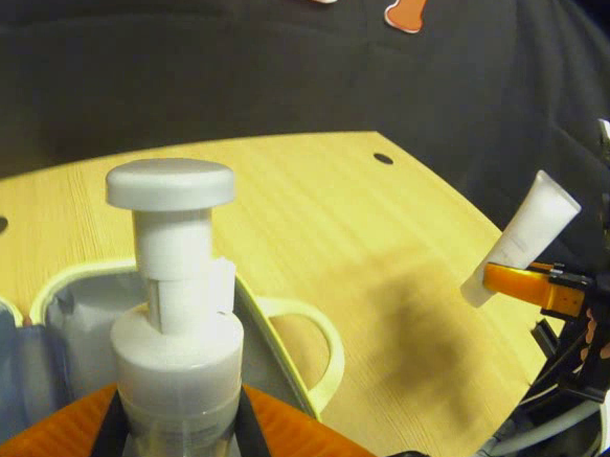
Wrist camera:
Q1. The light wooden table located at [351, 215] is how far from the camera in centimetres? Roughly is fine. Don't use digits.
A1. fifty-eight centimetres

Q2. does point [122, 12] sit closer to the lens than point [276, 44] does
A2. yes

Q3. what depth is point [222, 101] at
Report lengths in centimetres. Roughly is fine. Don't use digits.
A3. fifty-seven centimetres

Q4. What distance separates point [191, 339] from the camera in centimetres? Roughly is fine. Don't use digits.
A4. nine centimetres

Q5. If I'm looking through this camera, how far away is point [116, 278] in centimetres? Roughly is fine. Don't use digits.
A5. thirty centimetres

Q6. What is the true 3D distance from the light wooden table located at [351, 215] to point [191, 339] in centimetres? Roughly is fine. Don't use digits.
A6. fifty centimetres

